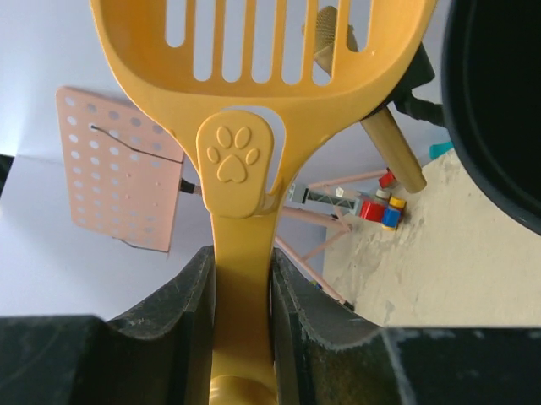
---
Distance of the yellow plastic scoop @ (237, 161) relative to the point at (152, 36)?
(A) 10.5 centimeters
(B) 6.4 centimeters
B
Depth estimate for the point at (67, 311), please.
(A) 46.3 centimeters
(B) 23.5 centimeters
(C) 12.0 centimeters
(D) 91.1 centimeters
D
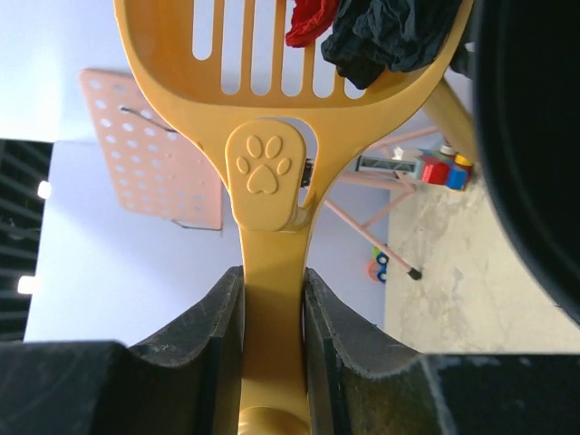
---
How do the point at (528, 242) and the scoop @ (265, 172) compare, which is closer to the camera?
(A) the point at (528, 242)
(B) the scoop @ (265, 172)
B
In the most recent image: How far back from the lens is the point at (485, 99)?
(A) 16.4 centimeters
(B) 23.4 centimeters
A
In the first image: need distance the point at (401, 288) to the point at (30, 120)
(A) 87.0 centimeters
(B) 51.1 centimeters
A
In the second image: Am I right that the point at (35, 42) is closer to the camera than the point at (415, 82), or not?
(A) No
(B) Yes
A
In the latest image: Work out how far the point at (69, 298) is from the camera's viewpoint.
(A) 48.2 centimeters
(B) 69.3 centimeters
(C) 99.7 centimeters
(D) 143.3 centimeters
C
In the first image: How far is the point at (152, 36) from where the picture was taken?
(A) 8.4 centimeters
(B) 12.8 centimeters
B
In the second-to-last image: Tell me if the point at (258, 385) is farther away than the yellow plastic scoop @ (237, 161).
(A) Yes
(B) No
A
